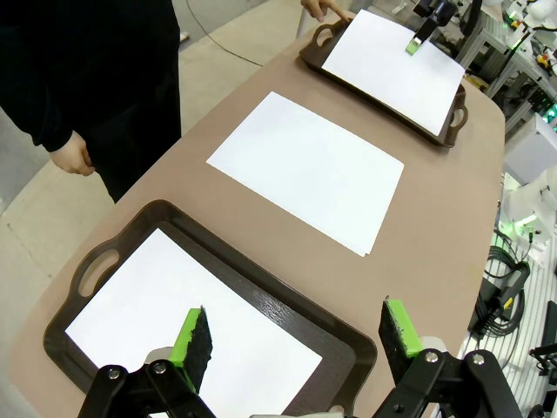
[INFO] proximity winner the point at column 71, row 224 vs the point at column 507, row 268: point at column 507, row 268
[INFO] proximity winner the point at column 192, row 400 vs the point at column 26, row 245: point at column 192, row 400
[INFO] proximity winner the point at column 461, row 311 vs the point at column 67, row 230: point at column 461, row 311
